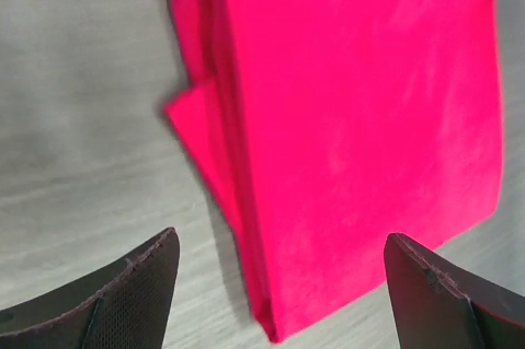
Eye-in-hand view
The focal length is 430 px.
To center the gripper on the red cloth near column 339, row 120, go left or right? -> right
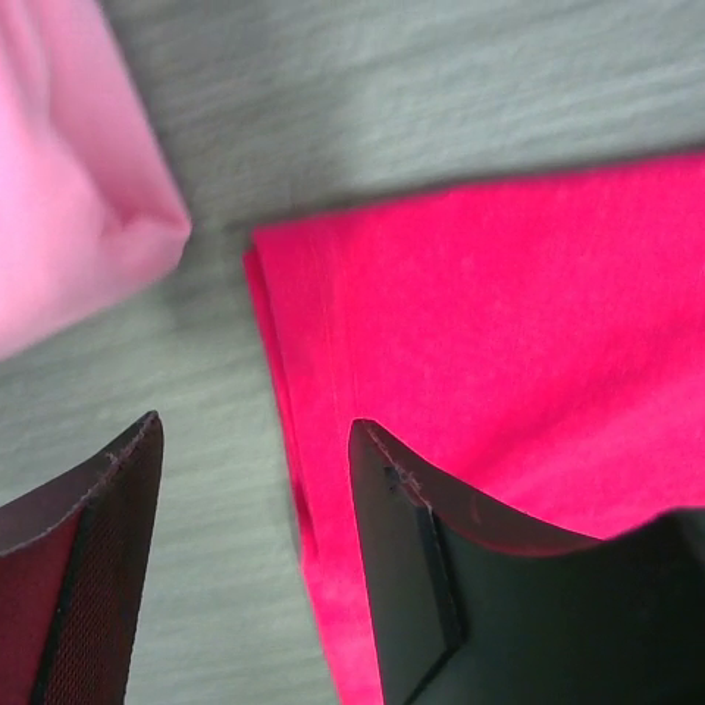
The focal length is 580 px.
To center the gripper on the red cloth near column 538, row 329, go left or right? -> right
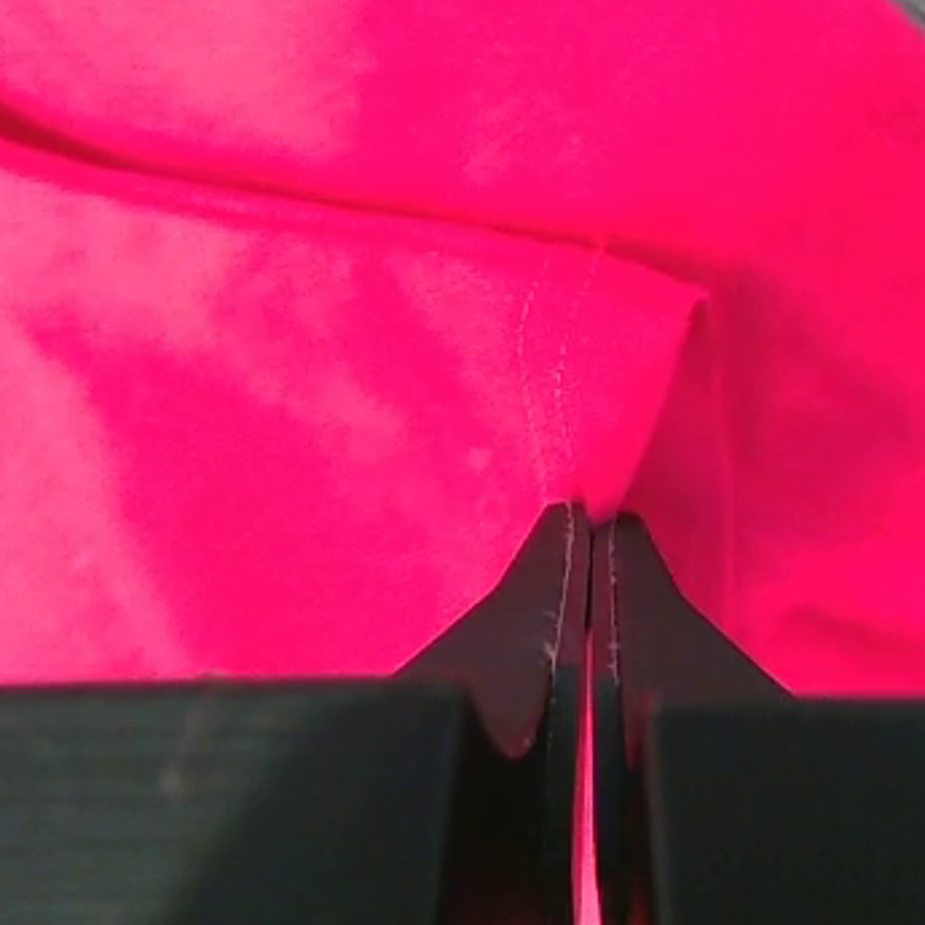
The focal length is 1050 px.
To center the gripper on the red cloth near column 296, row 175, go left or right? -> left
